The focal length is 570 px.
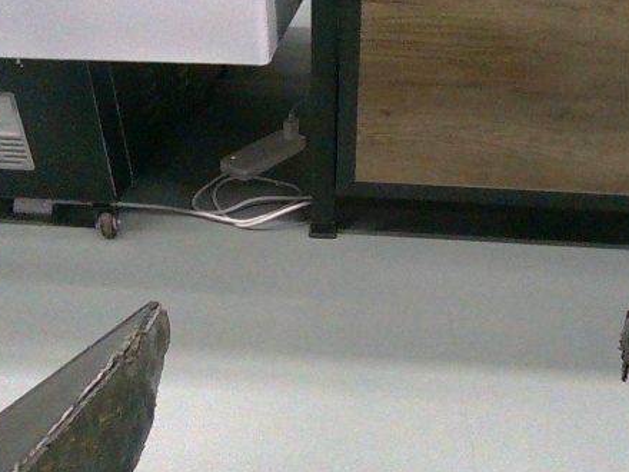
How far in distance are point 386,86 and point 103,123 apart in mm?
476

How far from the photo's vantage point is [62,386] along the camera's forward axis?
78mm

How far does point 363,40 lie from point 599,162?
42.4 cm

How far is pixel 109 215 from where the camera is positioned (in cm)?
102.6

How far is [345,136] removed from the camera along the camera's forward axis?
3.014 feet

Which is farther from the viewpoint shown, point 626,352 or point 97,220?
point 97,220

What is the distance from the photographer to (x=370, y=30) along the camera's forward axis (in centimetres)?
82.7

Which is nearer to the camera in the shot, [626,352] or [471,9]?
[626,352]

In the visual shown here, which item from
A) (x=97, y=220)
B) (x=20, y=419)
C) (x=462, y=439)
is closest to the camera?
(x=20, y=419)

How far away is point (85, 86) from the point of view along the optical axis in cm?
91.9

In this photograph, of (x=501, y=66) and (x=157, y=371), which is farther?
(x=501, y=66)

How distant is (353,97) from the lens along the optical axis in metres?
0.879

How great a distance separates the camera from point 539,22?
0.790 m

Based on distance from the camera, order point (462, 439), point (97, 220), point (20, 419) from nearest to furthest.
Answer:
point (20, 419), point (462, 439), point (97, 220)

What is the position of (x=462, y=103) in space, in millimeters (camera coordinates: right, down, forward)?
(233, -208, 878)

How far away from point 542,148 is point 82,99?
749 millimetres

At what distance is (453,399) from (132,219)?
0.677 metres

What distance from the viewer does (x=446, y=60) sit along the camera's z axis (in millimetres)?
845

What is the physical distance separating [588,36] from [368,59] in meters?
0.325

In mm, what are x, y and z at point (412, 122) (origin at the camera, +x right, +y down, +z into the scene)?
(156, -181, 895)

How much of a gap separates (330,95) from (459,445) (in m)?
0.524

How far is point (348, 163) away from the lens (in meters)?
0.944

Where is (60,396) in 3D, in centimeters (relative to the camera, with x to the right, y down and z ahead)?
(-3.3, 2.1, 7.6)
